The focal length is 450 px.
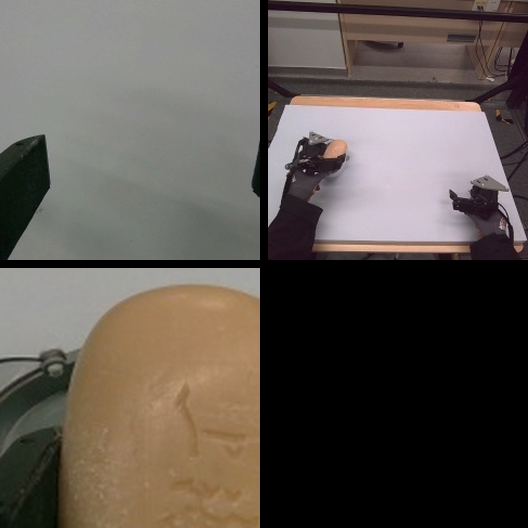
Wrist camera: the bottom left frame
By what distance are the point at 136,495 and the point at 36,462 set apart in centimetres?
1.9

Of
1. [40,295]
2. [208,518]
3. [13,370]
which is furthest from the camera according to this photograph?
[40,295]

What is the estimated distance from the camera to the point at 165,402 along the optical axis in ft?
0.257

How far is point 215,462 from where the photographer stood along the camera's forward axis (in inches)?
2.91

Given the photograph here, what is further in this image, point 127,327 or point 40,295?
point 40,295

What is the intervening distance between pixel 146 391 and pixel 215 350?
0.015m

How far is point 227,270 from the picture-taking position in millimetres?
271

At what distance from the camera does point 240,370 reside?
0.264 ft

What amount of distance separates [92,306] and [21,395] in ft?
0.317

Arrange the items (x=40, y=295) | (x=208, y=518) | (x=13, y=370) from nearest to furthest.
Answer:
(x=208, y=518), (x=13, y=370), (x=40, y=295)

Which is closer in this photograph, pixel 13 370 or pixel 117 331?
pixel 117 331

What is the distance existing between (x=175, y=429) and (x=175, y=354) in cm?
1.5

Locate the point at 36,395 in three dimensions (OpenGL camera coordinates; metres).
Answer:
(-0.035, 0.001, -0.174)

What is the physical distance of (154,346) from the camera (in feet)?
0.276

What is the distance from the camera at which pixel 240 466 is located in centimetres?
7.4

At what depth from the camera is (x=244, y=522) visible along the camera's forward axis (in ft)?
0.232

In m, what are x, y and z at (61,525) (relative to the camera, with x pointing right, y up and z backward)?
(-0.012, -0.023, -0.081)

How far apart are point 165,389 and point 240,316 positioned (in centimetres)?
2.3

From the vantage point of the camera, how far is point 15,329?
9.52 inches

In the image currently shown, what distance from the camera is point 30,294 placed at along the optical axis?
25.7 centimetres

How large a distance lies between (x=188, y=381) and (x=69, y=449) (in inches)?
0.99

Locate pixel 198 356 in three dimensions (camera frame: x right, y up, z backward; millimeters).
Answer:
(13, 7, -82)

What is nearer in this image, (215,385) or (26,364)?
(215,385)
